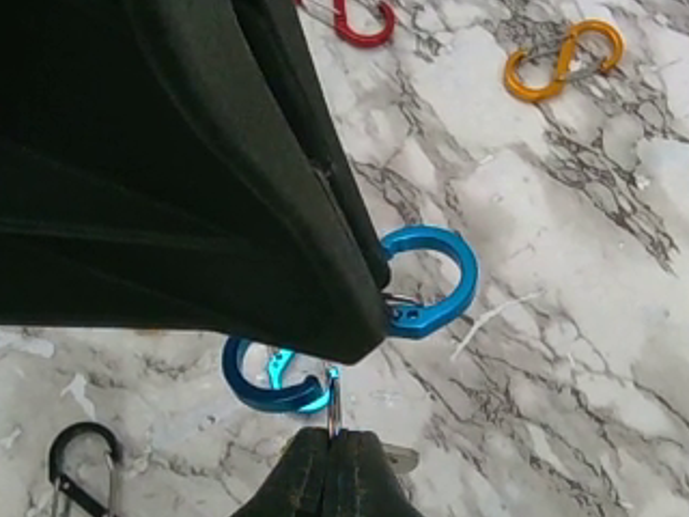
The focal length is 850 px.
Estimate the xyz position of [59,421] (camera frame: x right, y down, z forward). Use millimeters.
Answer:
(-93, 53, 275)

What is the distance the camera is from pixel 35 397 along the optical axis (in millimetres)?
278

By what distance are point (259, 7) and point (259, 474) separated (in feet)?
0.619

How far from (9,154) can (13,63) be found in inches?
0.57

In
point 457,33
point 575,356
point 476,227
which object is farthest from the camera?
point 457,33

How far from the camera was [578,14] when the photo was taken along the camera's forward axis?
1.159 feet

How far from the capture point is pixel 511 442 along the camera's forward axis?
27.4 cm

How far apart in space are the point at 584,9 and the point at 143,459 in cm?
24.8

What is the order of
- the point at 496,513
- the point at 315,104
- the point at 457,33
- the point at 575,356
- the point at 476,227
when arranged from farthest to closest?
the point at 457,33
the point at 476,227
the point at 575,356
the point at 496,513
the point at 315,104

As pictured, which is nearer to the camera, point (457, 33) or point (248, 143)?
point (248, 143)

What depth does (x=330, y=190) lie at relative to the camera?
127mm

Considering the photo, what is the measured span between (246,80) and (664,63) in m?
0.285

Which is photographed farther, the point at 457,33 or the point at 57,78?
the point at 457,33

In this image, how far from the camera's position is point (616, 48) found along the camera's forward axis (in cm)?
33.9

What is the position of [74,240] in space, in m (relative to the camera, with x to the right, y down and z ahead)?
(-0.040, -0.002, 0.127)

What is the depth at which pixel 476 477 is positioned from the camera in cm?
26.8

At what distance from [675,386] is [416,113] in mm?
139

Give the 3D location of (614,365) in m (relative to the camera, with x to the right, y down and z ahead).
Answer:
(0.093, 0.037, 0.286)

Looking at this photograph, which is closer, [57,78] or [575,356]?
[57,78]

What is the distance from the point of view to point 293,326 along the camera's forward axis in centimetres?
14.1

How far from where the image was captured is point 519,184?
0.317 meters

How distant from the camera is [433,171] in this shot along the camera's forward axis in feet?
1.047
